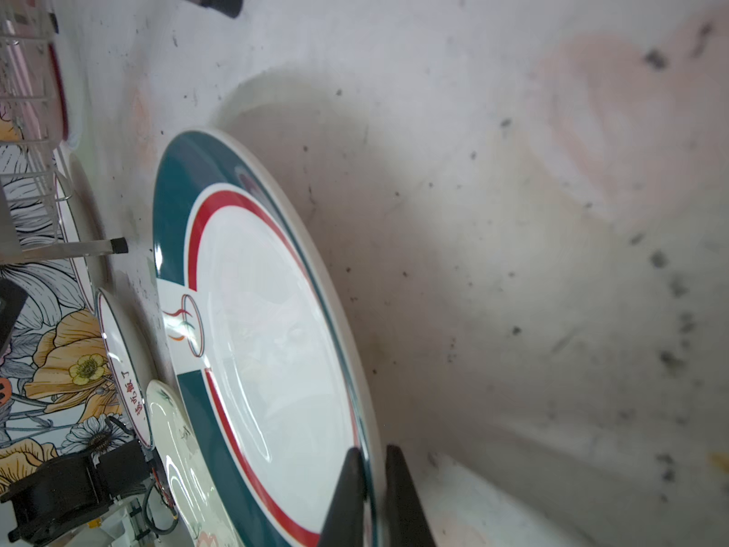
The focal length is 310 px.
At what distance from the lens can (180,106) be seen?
0.17 m

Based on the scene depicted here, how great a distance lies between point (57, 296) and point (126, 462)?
39.9 cm

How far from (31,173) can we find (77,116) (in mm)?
367

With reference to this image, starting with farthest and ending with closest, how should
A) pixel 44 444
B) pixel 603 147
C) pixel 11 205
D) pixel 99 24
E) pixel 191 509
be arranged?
1. pixel 44 444
2. pixel 11 205
3. pixel 191 509
4. pixel 99 24
5. pixel 603 147

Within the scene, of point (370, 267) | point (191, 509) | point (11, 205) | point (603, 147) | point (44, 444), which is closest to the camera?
point (603, 147)

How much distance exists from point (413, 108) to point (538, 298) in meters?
0.05

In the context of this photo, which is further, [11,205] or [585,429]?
[11,205]

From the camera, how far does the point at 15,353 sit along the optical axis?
0.61 m

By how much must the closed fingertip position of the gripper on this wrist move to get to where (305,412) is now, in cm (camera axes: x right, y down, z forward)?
(-2.7, 0.0, 3.6)

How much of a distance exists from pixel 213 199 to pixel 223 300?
50mm

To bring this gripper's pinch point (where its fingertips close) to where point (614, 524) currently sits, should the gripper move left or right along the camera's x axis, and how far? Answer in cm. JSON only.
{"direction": "right", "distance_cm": 5.5}

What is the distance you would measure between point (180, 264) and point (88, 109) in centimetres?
26.8

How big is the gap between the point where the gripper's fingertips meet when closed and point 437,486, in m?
0.03

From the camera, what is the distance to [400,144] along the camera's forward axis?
83 millimetres

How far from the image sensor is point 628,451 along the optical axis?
0.200 ft

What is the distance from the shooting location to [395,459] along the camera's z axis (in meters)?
0.08

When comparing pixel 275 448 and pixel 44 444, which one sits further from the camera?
pixel 44 444

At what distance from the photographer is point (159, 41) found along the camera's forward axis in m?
0.18

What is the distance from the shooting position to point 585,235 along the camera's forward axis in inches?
2.32

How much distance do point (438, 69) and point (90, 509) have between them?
0.59m

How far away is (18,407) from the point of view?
24.33 inches

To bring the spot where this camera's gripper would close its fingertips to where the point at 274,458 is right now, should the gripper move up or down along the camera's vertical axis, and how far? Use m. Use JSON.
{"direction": "down", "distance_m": 0.036}

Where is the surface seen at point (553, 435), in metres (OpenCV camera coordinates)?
(0.046, 0.037, 0.071)

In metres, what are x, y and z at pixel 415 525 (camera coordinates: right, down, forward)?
(0.011, 0.048, 0.060)

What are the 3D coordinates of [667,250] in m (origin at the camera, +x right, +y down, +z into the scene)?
(0.053, -0.004, 0.052)

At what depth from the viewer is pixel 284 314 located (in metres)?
0.12

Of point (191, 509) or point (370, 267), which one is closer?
point (370, 267)
